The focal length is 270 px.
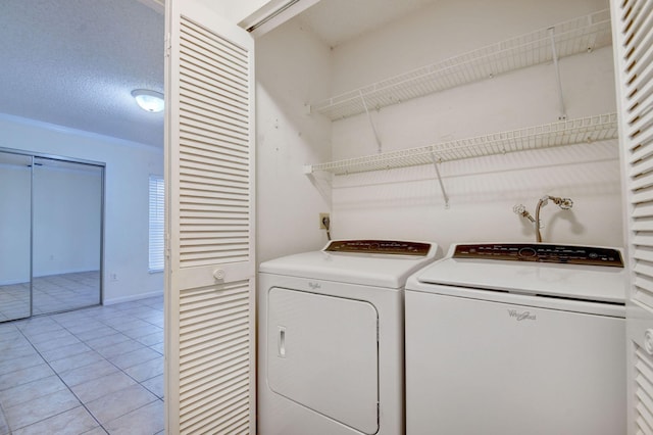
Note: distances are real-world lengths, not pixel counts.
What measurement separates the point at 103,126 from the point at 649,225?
5.50 m

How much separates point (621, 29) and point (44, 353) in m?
4.46

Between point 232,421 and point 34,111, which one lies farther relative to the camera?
point 34,111

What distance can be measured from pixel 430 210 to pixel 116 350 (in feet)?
10.8

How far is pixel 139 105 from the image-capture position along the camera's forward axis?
329cm

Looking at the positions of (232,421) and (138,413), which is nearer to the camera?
(232,421)

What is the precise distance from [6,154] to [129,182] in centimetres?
140

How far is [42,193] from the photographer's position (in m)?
5.89

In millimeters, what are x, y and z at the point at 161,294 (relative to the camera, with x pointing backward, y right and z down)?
(-5152, -3131, 1464)

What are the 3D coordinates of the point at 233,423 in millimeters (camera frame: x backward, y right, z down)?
(-1335, -460, 1012)

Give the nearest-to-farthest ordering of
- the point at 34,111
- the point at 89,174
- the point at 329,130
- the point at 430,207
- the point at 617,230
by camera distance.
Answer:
the point at 617,230 < the point at 430,207 < the point at 329,130 < the point at 34,111 < the point at 89,174

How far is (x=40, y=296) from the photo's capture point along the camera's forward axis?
456 centimetres

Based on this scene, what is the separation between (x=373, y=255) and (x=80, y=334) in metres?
3.74

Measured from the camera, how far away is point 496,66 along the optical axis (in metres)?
1.55

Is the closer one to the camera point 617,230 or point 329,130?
point 617,230

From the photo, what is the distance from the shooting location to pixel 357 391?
1130 millimetres

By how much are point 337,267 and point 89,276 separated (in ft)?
24.8

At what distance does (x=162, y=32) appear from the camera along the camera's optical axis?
87.2 inches

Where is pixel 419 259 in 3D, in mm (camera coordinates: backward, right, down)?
(-1361, 469, 213)

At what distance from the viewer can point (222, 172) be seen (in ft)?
4.35

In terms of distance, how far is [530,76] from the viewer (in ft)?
4.95

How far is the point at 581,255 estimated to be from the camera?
1.12 metres

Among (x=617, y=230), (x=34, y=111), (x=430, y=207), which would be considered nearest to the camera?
(x=617, y=230)
